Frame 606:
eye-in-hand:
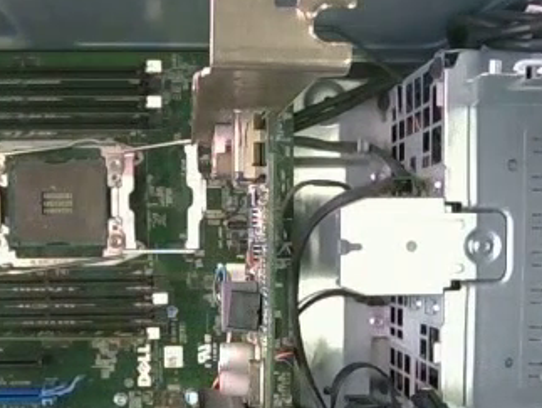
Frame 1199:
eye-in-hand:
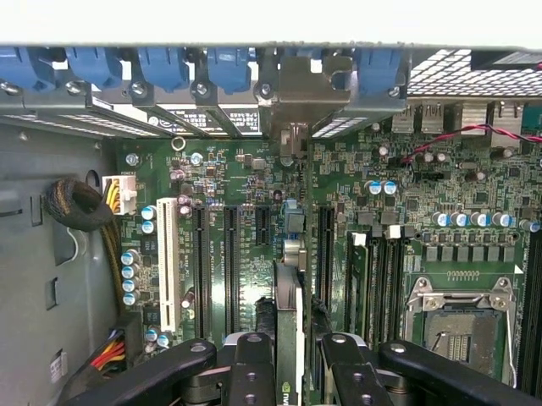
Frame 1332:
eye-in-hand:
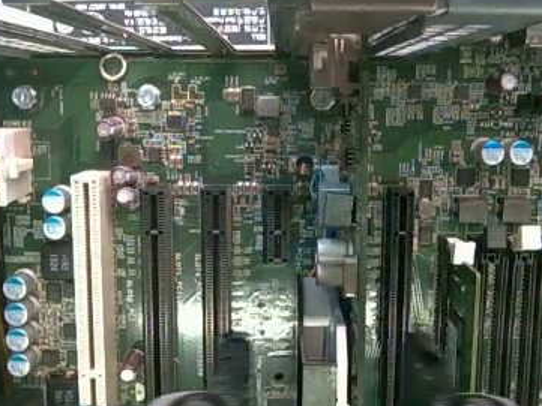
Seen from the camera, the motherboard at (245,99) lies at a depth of 19.5 centimetres.
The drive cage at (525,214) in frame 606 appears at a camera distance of 34.5 centimetres.
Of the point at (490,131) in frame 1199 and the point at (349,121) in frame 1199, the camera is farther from the point at (490,131) in frame 1199.
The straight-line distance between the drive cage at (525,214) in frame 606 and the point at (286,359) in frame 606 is 15.7 centimetres.
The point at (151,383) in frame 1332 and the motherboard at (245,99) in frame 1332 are 10.3 centimetres apart.
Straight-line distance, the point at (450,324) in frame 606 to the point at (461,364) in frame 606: 2.2 centimetres.
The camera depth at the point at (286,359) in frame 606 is 39.9 centimetres.
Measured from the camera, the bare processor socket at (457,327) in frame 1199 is 22.7 centimetres away.
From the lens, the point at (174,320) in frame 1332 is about 20.9 centimetres away.
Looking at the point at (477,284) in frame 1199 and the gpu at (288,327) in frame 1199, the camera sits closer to the gpu at (288,327) in frame 1199.
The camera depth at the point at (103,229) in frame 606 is 39.1 centimetres.
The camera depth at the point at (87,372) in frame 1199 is 17.6 centimetres.
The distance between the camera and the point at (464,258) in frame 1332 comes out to 18.5 centimetres.
